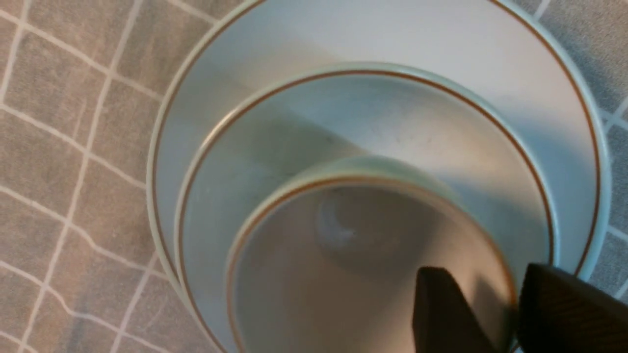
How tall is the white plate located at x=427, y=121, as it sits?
1.7 cm
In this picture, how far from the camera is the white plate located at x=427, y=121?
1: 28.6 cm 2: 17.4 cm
2
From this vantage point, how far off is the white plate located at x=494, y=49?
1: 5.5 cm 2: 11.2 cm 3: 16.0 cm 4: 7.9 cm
3
